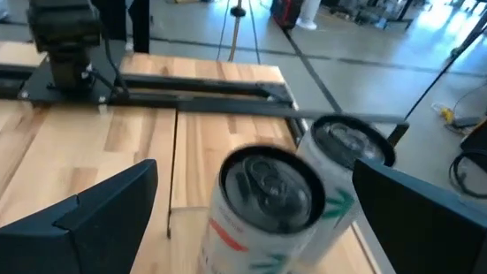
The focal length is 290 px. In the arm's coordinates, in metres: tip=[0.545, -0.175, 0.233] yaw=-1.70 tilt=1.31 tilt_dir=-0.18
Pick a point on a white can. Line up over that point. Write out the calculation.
White can: at (268, 192)
Spot straight below the gripper: (241, 218)
Error right in the picture ≈ 0.013 m
Error up in the picture ≈ 0.015 m
Picture right, in the arm's axes = (cos(yaw), sin(yaw)) = (cos(-1.70), sin(-1.70)) = (-0.129, -0.992)
Picture up, in the arm's axes = (-sin(yaw), cos(yaw)) = (0.992, -0.129)
Move = error right × picture right + error up × picture up = 0.013 × (-0.129, -0.992) + 0.015 × (0.992, -0.129) = (0.013, -0.015) m
New position = tip + move = (0.545, -0.175) + (0.013, -0.015) = (0.558, -0.190) m
Length of the move = √(0.013² + (-0.015)²) = 0.01985 m
Lined up before moving (within 0.02 m)? 0.01985 < 0.02, so yes
